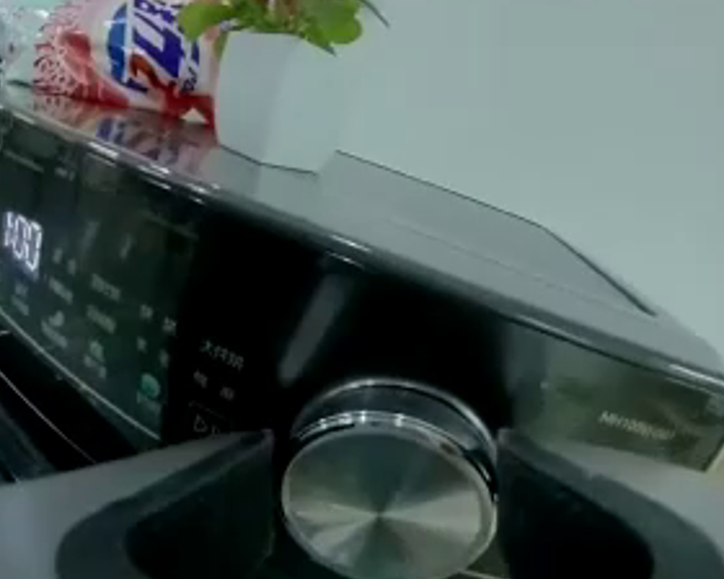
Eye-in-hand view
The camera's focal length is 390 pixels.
depth excess of the point at (117, 308) over the point at (378, 463): 3.2 cm
the dial at (386, 489) depth from viewpoint: 9.9 cm
farther of the point at (502, 308) and the point at (293, 143): the point at (293, 143)
